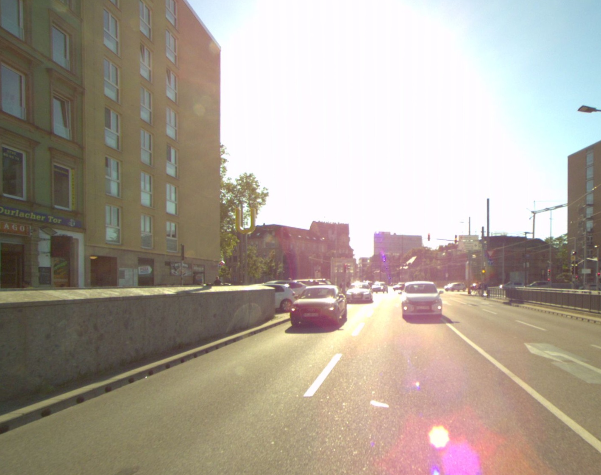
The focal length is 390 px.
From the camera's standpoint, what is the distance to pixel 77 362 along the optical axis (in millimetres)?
6630

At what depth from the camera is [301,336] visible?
11954 millimetres

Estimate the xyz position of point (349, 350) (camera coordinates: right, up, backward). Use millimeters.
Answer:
(1206, -2721, -9046)

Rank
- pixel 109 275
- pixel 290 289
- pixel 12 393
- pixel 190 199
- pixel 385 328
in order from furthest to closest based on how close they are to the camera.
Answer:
1. pixel 190 199
2. pixel 109 275
3. pixel 290 289
4. pixel 385 328
5. pixel 12 393

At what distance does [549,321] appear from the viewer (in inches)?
567

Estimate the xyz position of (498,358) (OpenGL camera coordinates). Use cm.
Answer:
(427, -258, -738)

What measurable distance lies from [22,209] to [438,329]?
60.6ft

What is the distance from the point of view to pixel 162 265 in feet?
97.1

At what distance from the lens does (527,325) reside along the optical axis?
43.2 ft

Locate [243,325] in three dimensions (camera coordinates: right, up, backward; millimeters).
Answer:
(-1665, -2812, -12757)

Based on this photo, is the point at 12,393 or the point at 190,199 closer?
the point at 12,393

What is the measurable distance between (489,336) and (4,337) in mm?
10713

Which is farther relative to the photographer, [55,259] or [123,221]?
[123,221]

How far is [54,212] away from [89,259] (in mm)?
2984

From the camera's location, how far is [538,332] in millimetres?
11416

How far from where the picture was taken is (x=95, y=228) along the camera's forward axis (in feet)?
78.5

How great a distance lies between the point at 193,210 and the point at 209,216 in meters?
2.68

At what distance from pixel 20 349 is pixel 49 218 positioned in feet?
56.9

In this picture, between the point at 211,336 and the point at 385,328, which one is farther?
the point at 385,328

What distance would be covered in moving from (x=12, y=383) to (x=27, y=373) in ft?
0.71

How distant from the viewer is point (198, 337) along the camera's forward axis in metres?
10.1

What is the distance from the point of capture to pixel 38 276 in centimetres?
2050

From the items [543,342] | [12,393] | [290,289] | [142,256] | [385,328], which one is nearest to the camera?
[12,393]
